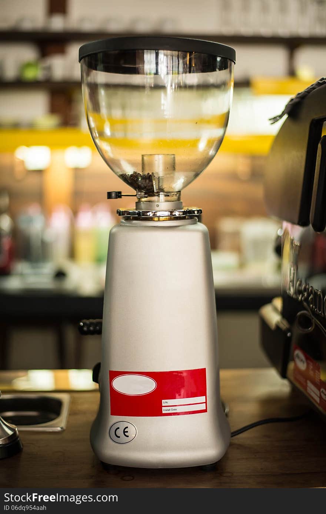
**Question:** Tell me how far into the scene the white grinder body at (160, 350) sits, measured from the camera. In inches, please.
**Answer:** 41.0 in

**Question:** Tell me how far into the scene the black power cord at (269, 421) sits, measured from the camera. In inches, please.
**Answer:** 47.4 in

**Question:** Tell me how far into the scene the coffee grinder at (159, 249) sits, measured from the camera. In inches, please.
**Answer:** 41.0 in

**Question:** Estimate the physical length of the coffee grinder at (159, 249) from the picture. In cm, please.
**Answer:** 53.2 cm

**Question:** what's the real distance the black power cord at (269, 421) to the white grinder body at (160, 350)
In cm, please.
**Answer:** 25.4 cm

